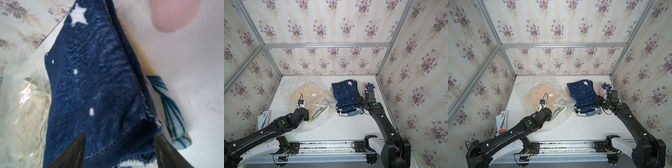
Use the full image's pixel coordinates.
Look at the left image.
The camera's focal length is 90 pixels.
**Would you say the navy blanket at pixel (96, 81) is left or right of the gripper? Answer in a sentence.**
The navy blanket at pixel (96, 81) is positioned to the gripper's left.

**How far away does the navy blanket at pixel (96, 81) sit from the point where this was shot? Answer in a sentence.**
The camera sees the navy blanket at pixel (96, 81) at a depth of 154 millimetres.

